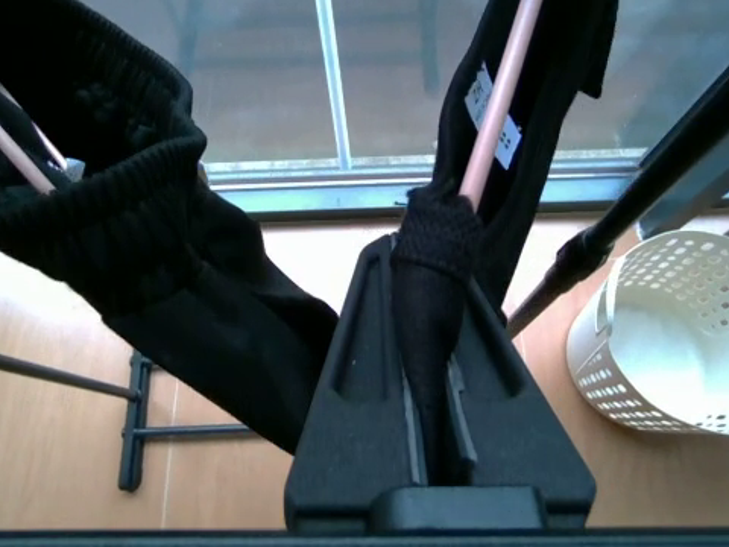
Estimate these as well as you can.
1. Find the distance between the surface at (656, 430) and the camera. (in cm)
99.2
2. Between the surface at (388, 215) and the surface at (385, 90), which is further from where the shot was taken?
surface at (388, 215)
3. How far off is the surface at (385, 90) from the surface at (656, 430) in cm?
92.1
4. how far away is the surface at (278, 467) from the camera in this shot
(in cm)
110.8
5. Range to the surface at (580, 395) in cm?
112.2
6. Order the surface at (673, 108) and the surface at (565, 221) by distance to the camera: which is closest?
surface at (673, 108)
